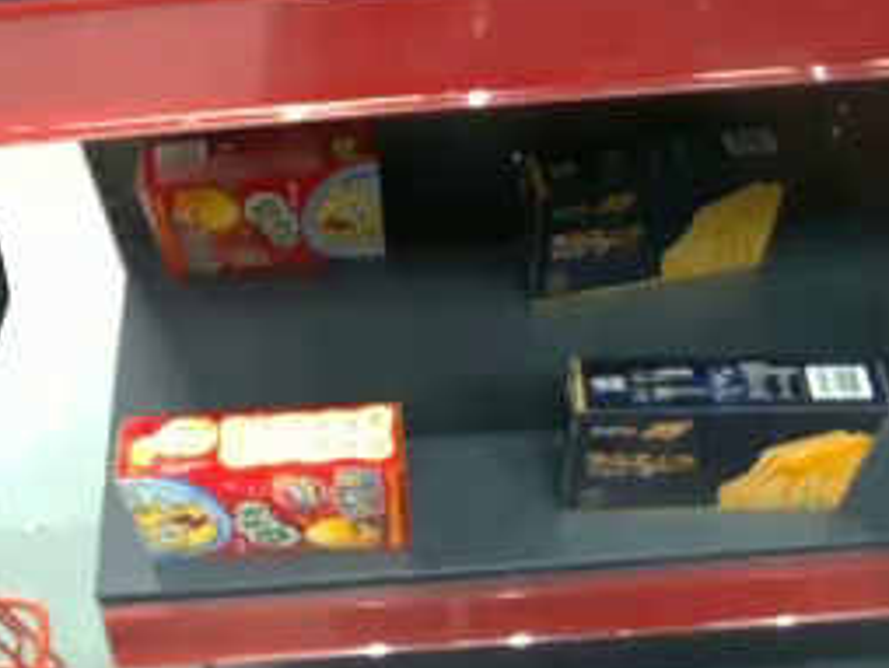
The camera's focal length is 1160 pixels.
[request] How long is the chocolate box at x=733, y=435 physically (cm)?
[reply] Roughly 15.7 centimeters
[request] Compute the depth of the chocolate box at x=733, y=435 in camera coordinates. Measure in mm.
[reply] Roughly 589 millimeters
